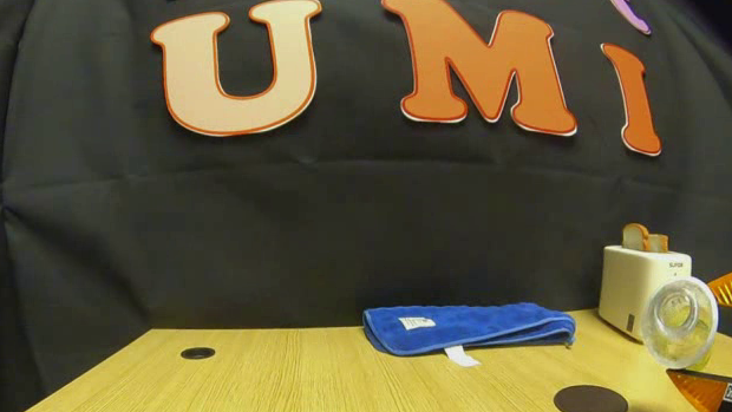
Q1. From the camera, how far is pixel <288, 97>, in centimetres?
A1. Roughly 63.6 centimetres

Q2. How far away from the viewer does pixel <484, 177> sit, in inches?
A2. Roughly 25.4 inches

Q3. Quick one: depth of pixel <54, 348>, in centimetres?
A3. Roughly 48.2 centimetres

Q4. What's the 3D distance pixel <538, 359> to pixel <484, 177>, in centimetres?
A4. Roughly 34.0 centimetres

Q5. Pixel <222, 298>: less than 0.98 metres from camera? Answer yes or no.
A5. Yes

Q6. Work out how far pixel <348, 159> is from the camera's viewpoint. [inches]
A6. Roughly 25.3 inches

